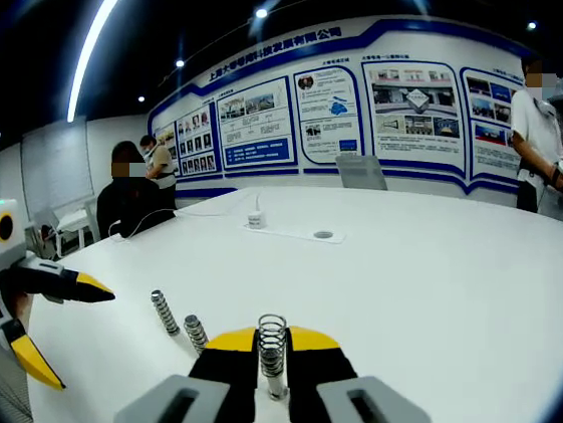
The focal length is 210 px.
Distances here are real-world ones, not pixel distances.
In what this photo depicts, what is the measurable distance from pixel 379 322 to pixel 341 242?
220 millimetres

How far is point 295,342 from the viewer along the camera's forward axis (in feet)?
0.27

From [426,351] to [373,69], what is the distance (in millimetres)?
2243

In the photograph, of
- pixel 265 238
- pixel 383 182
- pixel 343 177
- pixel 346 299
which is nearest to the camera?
pixel 346 299

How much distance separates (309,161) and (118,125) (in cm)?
425.0

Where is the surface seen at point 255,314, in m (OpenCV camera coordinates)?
(-0.030, 0.121, 0.226)

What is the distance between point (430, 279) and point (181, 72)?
4.24 meters

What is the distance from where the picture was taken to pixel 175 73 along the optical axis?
2954mm

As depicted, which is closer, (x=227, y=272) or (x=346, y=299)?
(x=346, y=299)

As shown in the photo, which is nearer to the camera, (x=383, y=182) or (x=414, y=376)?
(x=414, y=376)

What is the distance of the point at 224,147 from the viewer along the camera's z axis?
2.86 metres

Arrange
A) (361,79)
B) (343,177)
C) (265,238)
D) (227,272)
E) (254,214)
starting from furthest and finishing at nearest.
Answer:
(361,79)
(343,177)
(254,214)
(265,238)
(227,272)

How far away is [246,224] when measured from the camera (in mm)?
568

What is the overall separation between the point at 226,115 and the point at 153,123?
7.795ft

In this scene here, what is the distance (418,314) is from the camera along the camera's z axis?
185mm

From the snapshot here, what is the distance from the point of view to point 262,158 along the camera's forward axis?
2.59 m

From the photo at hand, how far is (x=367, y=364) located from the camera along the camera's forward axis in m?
0.14

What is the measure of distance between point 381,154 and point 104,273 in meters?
2.15

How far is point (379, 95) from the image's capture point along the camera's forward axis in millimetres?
1653

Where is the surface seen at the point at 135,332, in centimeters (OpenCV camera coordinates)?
(-18.1, 14.7, 18.4)

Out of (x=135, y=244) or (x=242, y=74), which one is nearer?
(x=135, y=244)

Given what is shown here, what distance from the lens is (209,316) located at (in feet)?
0.73

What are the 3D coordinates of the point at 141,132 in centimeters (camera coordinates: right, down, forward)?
(-320.6, -191.7, 385.3)
